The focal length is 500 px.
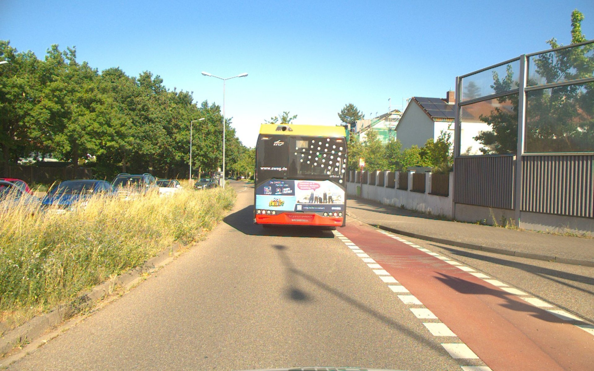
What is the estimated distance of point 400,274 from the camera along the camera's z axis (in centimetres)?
881

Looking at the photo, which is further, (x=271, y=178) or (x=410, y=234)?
(x=410, y=234)

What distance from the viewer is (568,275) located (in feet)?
30.2

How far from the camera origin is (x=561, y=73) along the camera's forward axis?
15.4m

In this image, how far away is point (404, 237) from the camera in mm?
15398

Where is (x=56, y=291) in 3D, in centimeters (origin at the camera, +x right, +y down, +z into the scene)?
(-279, 118, 567)

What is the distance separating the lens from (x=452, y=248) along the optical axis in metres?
13.0

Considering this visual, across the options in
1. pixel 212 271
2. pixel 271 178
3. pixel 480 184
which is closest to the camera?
pixel 212 271

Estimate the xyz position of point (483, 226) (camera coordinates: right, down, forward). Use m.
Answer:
(6.23, 1.46, 17.16)

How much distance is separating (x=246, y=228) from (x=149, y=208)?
472 centimetres

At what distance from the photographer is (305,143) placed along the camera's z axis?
13.3 m

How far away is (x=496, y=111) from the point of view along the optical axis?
18.1 m

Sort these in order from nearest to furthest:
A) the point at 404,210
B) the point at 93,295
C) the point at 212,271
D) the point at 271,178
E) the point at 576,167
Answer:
1. the point at 93,295
2. the point at 212,271
3. the point at 271,178
4. the point at 576,167
5. the point at 404,210

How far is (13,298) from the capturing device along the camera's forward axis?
17.1ft

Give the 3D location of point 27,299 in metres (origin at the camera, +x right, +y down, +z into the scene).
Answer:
(-2.87, 1.17, 5.23)

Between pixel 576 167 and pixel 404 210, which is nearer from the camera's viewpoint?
pixel 576 167

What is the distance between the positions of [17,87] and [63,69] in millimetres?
5033

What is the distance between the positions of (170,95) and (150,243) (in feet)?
234

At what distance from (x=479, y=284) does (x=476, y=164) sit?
11589mm

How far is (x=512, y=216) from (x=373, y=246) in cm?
680

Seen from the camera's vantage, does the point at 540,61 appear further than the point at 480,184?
No

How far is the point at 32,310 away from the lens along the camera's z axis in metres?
5.19

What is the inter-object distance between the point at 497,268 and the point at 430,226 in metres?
7.88
